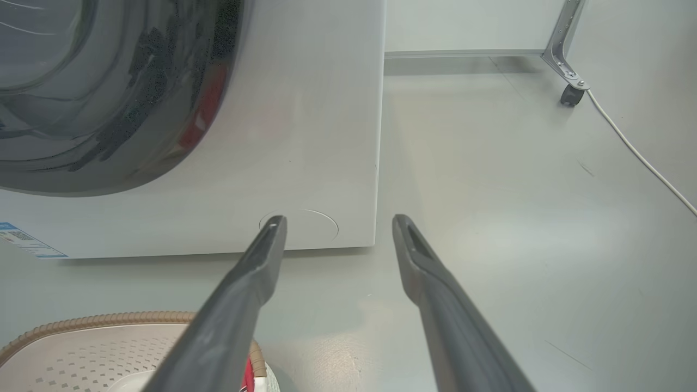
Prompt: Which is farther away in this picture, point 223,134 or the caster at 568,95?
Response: caster at 568,95

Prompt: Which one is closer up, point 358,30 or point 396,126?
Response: point 358,30

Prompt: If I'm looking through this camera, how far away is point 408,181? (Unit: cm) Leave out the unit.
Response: 59.6

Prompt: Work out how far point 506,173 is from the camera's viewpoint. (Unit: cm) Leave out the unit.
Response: 58.0

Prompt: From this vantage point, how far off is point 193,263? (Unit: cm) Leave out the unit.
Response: 49.4

